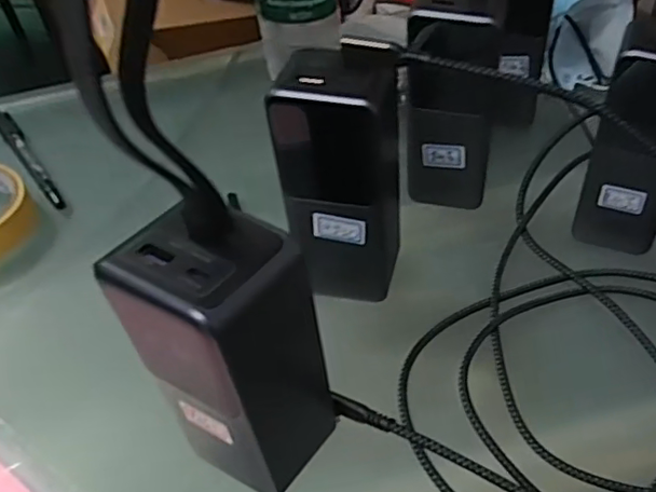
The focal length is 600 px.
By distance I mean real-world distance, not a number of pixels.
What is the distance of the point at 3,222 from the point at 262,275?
281 millimetres

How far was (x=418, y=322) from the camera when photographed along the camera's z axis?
42.0 cm

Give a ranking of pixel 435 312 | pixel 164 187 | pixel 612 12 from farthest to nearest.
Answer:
pixel 612 12 → pixel 164 187 → pixel 435 312

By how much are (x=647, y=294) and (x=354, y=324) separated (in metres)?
0.194

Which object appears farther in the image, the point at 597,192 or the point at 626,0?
the point at 626,0

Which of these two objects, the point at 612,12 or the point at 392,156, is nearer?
the point at 392,156

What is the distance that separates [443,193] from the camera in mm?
423

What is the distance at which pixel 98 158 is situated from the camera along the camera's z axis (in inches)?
19.78

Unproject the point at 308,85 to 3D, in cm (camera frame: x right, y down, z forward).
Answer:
(-0.5, -6.9, 29.7)

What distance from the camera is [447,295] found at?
0.424 meters

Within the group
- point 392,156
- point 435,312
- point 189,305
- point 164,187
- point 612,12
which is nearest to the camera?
point 189,305

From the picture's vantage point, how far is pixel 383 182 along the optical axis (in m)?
0.357

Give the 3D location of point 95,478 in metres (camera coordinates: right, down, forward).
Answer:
(-0.106, 0.112, 0.301)

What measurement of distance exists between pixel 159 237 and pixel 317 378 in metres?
0.090

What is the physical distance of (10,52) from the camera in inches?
87.52

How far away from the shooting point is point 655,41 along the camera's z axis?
20.12 inches

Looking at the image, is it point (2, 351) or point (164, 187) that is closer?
point (2, 351)

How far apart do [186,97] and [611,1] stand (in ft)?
1.223

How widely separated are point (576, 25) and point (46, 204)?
451mm

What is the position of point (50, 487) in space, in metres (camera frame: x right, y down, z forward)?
(-0.124, 0.114, 0.296)

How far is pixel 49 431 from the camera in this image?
32.7 centimetres

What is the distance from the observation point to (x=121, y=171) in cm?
49.2
